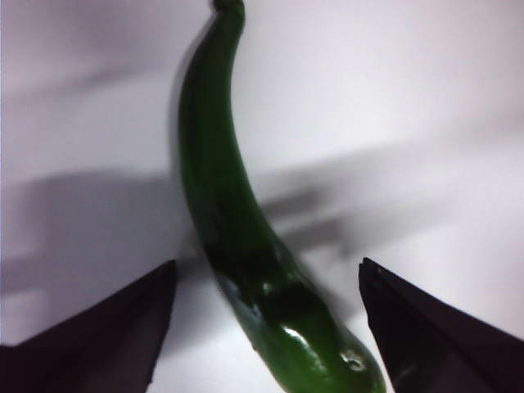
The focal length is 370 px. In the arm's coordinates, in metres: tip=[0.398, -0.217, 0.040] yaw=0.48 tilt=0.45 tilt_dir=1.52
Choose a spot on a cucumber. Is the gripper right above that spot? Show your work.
Cucumber: pixel (245, 246)
Spot straight below the gripper: (268, 272)
Offset right in the image ≈ -0.010 m
Offset up in the image ≈ 0.011 m
Image right, in the arm's axes = (cos(yaw), sin(yaw)) = (cos(0.48), sin(0.48)) = (0.887, 0.462)
Image up, in the arm's axes = (-sin(yaw), cos(yaw)) = (-0.462, 0.887)
Move = offset right × image right + offset up × image up = -0.010 × (0.887, 0.462) + 0.011 × (-0.462, 0.887) = (-0.014, 0.005) m
New position = tip + move = (0.398, -0.217) + (-0.014, 0.005) = (0.384, -0.212) m
Distance to move = √((-0.014)² + 0.005²) = 0.015 m
Lined up (within 0.02 m)? 0.015 < 0.02, so yes
